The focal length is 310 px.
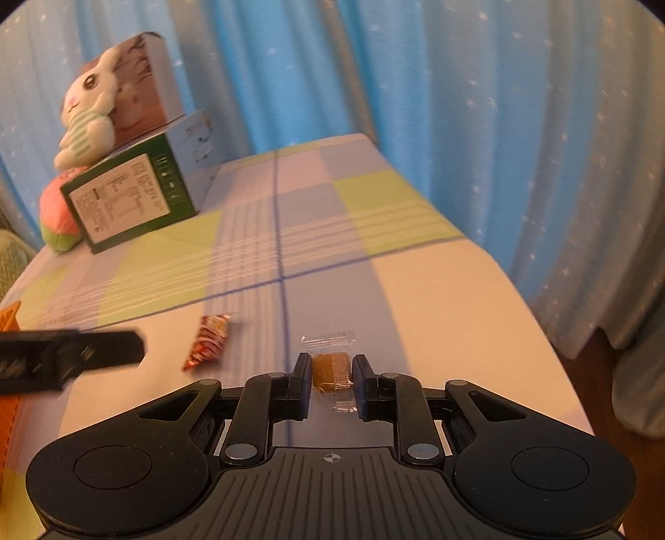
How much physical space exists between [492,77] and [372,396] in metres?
0.618

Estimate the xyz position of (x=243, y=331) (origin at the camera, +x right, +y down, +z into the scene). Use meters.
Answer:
(-0.066, 0.032, 0.225)

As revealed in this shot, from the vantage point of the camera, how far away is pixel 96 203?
339mm

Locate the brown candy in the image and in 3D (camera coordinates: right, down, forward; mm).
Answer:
(330, 369), at (0, 35, 132)

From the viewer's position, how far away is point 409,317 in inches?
8.20

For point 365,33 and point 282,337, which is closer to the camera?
point 282,337

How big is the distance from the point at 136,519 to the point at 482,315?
0.214 m

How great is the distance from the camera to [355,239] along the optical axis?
284 millimetres

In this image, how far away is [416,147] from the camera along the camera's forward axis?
62.4 cm

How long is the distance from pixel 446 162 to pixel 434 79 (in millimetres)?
190

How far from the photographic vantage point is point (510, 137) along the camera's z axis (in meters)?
0.529

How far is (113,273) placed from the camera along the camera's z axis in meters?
0.328

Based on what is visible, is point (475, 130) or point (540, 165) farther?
point (540, 165)

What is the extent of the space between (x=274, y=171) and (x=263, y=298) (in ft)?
0.932

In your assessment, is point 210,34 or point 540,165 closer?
point 210,34

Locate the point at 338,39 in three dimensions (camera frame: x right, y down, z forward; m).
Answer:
(0.011, -0.431, 0.414)

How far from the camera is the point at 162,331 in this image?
0.786ft

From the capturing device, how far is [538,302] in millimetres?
880
